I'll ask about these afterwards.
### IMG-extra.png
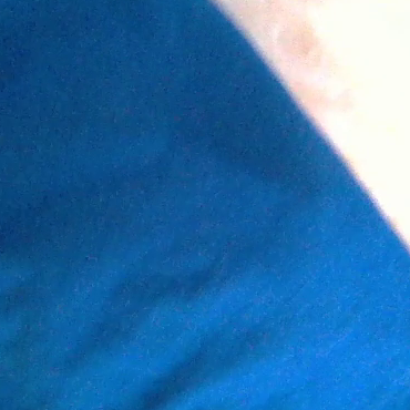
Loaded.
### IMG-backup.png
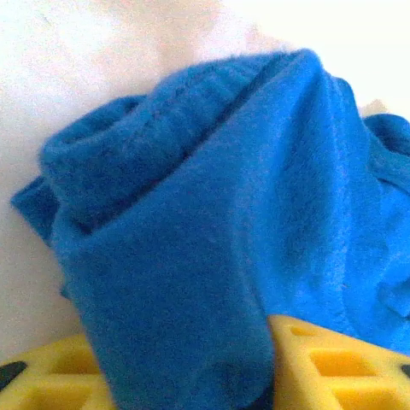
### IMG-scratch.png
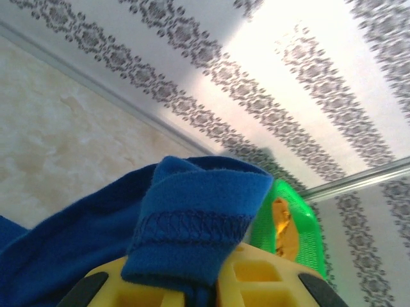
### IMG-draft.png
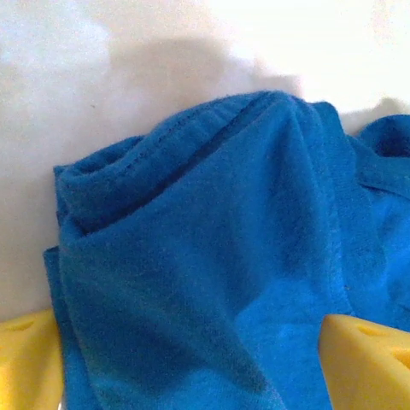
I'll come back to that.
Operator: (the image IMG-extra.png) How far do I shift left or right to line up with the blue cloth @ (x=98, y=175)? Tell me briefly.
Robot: Just about 26 mm left.
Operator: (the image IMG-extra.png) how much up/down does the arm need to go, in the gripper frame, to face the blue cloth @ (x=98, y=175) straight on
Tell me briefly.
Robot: Go 32 mm up.
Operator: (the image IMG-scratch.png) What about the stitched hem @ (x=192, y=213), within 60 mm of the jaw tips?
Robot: yes
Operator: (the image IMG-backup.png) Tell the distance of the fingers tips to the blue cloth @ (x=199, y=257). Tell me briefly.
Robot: Around 40 mm, I'd say.
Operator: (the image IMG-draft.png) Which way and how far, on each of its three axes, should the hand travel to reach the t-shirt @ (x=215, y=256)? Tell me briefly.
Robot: I'd say 5 mm right, 24 mm up and 1 mm forward.
